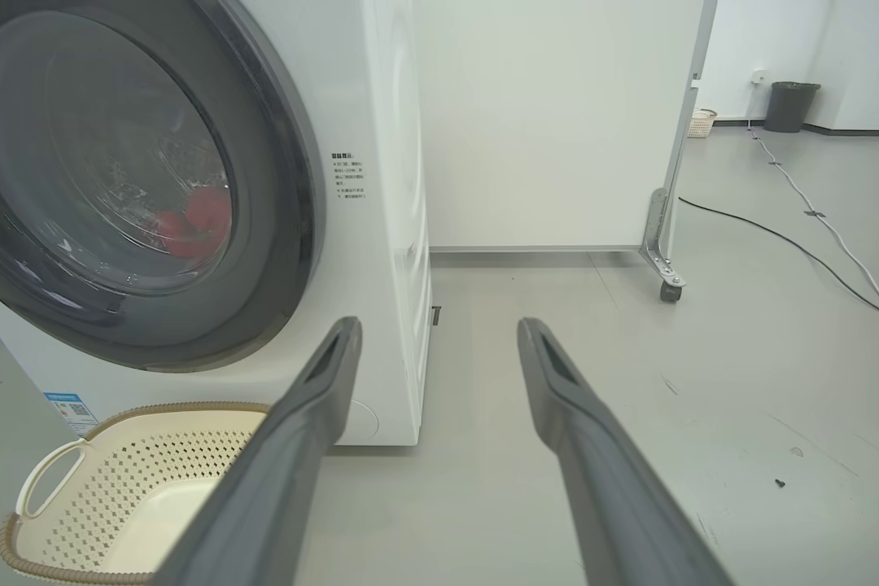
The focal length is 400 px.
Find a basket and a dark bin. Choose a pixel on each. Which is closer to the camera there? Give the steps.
Basket: pixel (102, 530), depth ≈ 51.3 cm
Dark bin: pixel (790, 94), depth ≈ 220.8 cm
Compare the depths: 51.3 < 220.8
Closer: basket
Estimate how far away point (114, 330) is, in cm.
47.5
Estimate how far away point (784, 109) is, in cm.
225.6
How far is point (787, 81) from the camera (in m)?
2.26
